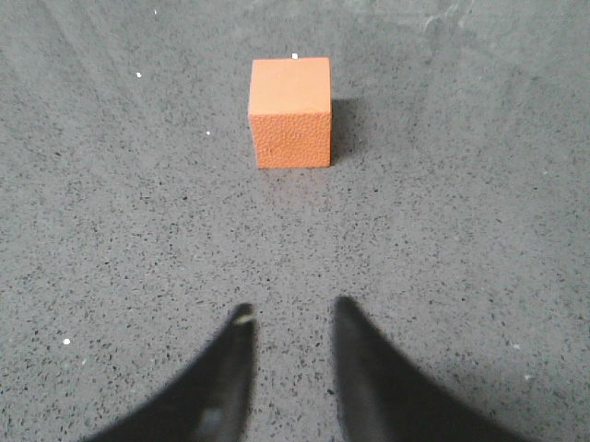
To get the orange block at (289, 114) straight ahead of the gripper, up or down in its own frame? Up.
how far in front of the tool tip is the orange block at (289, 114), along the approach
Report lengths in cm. Roughly 22.6 cm.
